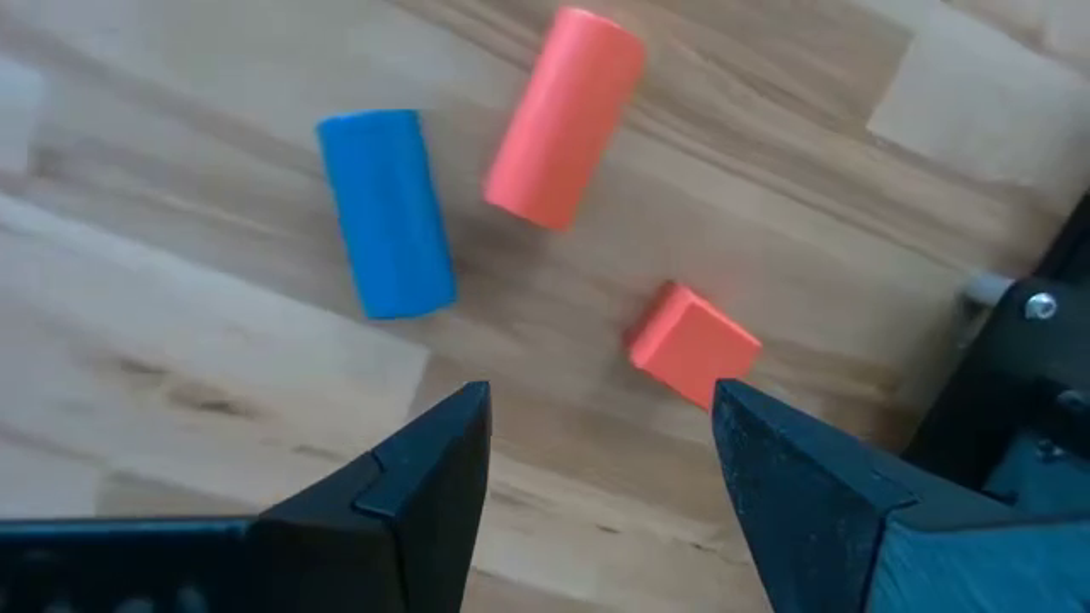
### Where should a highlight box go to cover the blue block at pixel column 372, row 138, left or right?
left

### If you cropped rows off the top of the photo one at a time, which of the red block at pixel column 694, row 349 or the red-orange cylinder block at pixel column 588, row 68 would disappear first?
the red-orange cylinder block

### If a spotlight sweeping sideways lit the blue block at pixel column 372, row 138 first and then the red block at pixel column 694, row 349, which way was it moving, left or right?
right

